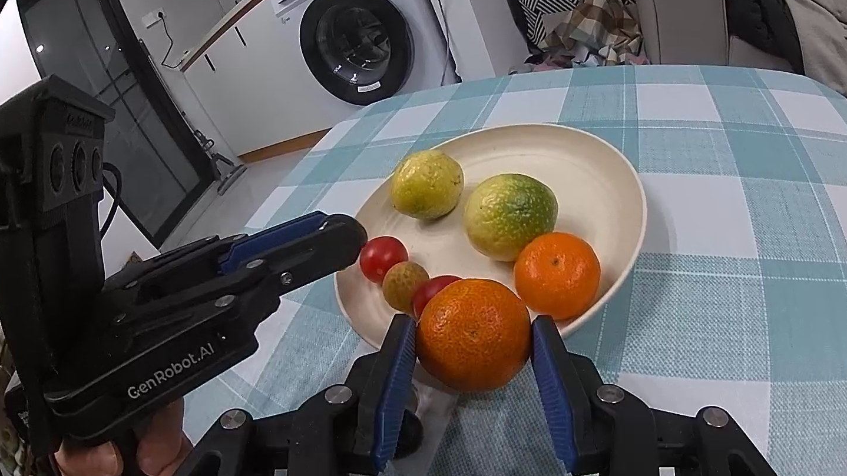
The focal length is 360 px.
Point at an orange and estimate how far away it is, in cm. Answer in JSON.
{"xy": [473, 332], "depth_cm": 11.1}
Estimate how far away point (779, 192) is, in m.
0.177
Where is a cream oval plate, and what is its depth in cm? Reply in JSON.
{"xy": [594, 183], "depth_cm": 22.6}
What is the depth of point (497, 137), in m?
0.281
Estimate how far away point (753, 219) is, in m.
0.173
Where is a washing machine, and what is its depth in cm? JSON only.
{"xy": [391, 29], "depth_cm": 100.0}
